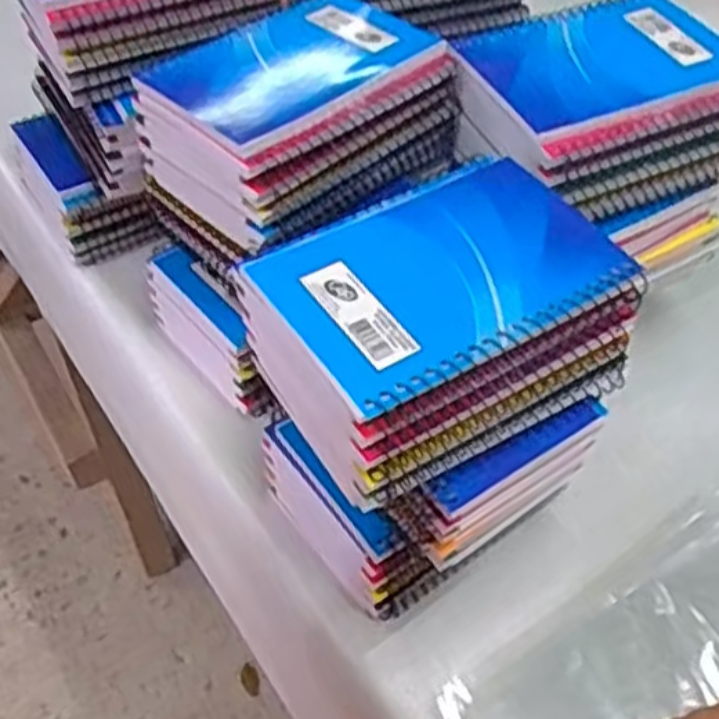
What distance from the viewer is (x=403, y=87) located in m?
0.42

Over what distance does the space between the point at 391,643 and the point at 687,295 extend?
287 millimetres

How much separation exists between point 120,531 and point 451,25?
0.96 metres

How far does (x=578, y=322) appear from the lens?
350 millimetres

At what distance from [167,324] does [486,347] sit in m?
0.25

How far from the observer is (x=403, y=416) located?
319mm

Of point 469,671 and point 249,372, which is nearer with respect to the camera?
point 469,671

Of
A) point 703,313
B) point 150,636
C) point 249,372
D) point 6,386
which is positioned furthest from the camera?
point 6,386

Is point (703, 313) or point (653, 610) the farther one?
point (703, 313)

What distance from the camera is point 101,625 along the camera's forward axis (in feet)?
4.03

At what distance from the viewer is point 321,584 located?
43.8 cm

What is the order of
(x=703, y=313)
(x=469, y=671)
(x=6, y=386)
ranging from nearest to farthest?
(x=469, y=671), (x=703, y=313), (x=6, y=386)

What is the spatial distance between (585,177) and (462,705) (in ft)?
0.79

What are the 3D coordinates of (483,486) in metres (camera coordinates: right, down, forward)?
(0.047, 0.048, 0.359)

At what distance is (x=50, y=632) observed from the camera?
1214 mm

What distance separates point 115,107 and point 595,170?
0.25 metres

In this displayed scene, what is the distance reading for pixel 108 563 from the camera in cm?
126.9

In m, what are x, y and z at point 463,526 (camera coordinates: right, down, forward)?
(0.041, 0.066, 0.371)

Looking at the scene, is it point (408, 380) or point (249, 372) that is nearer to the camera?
point (408, 380)

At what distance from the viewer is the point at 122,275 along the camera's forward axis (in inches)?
22.88

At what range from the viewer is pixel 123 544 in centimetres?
128.0

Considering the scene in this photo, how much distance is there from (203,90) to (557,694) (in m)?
0.33

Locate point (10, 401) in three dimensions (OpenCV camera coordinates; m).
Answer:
(-0.516, 0.062, 1.365)
